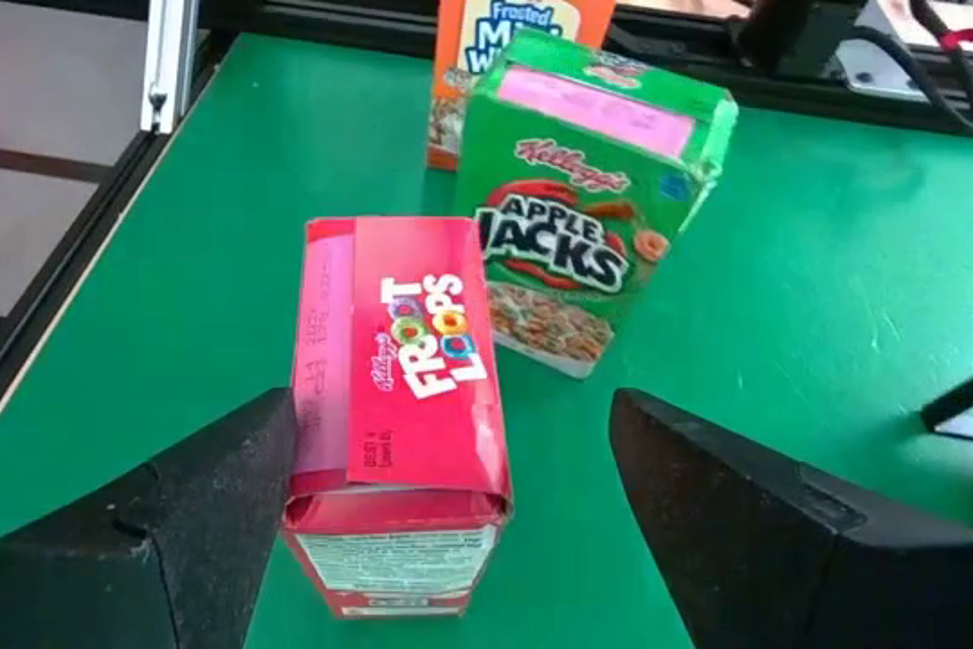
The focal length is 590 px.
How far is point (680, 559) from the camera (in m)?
0.086
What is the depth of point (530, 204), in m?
0.191
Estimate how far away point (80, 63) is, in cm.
165.8
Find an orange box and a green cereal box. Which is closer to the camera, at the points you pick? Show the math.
Orange box: at (460, 53), depth: about 26.5 cm
Green cereal box: at (597, 134), depth: about 16.1 cm
Depths: 16.1 < 26.5
Closer to the camera: green cereal box
